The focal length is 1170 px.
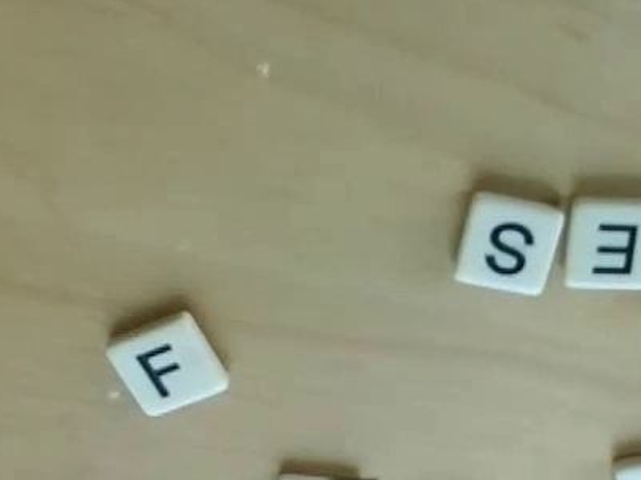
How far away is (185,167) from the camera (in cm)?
23.0

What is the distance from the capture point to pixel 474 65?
0.219 metres

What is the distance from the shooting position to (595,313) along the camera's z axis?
0.241m

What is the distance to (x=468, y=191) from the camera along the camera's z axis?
0.230 metres

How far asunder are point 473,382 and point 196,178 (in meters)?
0.072

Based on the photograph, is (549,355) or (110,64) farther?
(549,355)

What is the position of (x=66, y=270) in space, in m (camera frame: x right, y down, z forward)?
(-0.050, 0.007, 0.241)

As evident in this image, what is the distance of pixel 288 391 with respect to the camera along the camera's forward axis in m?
0.251

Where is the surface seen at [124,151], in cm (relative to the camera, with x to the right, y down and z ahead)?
(-3.6, -1.6, 22.9)

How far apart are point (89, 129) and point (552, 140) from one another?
87mm

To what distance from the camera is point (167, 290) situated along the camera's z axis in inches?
9.51

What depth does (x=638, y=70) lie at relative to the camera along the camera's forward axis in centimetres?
21.8

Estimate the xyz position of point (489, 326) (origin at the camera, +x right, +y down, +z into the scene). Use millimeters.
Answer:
(35, 18, 243)

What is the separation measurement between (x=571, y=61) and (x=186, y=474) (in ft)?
0.404

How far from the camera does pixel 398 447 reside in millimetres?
257

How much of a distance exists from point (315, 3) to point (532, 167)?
0.051 metres

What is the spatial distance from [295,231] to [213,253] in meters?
0.017

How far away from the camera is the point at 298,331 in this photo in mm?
245
